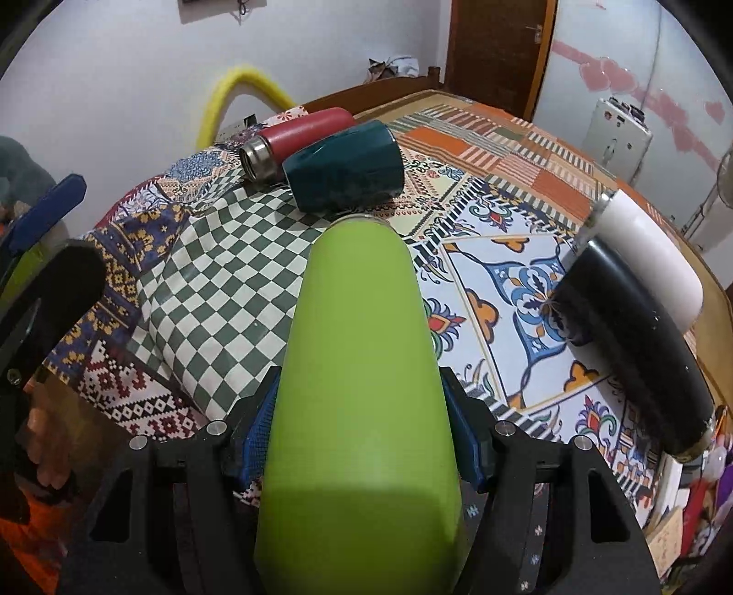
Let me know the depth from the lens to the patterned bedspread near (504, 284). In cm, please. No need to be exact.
20 cm
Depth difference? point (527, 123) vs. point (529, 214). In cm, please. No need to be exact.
64 cm
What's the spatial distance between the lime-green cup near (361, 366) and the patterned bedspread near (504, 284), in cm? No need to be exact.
16 cm
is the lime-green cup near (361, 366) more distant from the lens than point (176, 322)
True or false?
false
